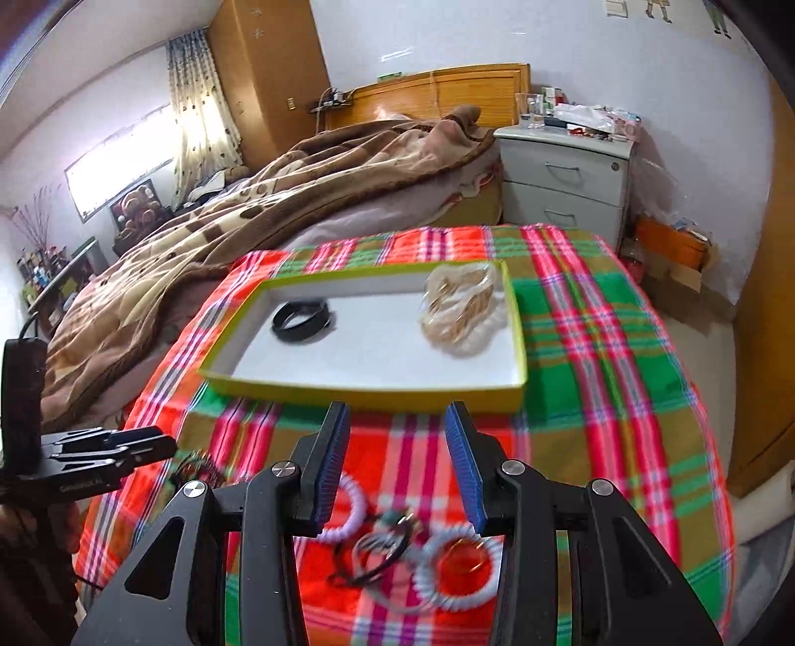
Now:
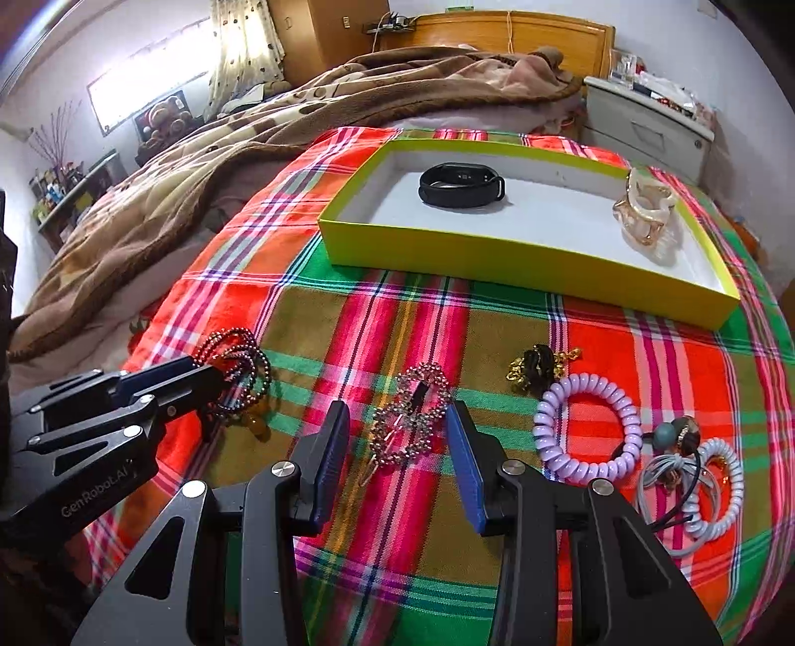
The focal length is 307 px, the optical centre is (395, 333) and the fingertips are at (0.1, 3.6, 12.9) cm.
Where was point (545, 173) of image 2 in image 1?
[378, 286]
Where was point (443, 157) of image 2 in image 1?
[301, 289]
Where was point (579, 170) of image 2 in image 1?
[411, 274]
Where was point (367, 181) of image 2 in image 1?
[240, 325]
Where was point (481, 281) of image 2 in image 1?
[289, 404]
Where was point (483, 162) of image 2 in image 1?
[328, 289]
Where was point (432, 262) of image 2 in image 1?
[261, 395]
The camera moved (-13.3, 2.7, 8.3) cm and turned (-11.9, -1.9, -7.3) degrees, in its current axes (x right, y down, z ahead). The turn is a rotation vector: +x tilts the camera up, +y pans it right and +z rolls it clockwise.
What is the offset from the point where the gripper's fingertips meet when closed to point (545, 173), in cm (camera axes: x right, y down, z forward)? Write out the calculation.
Same point in image 1: (378, 286)
Lens distortion: too large to triangulate
Estimated depth ≈ 22.4 cm
Right of the camera ≈ 13.5 cm
Down from the camera ≈ -14.4 cm
From the fingertips = (right, down, depth) - fingertips = (13.5, -14.4, 22.4) - (0.1, 3.6, 12.9) = (13.4, -18.0, 9.5) cm
Would the fingertips close on that exact spot? no
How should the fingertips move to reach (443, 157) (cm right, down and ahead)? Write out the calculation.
Same point in image 1: (301, 289)
Lens distortion: too large to triangulate
Estimated depth ≈ 24.6 cm
Right of the camera ≈ 4.4 cm
Down from the camera ≈ -16.1 cm
From the fingertips = (right, down, depth) - fingertips = (4.4, -16.1, 24.6) - (0.1, 3.6, 12.9) = (4.3, -19.7, 11.7) cm
Would the fingertips close on that exact spot? no
